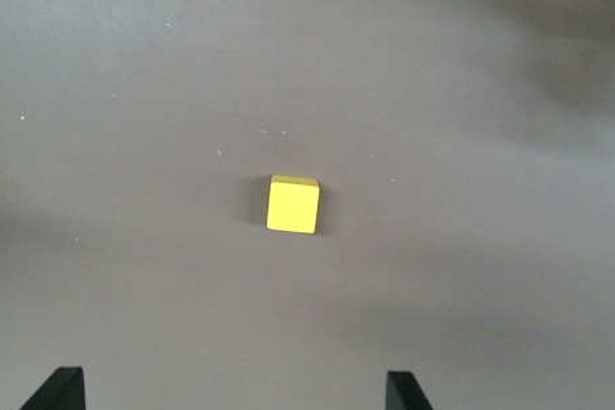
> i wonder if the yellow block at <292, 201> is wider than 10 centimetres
no
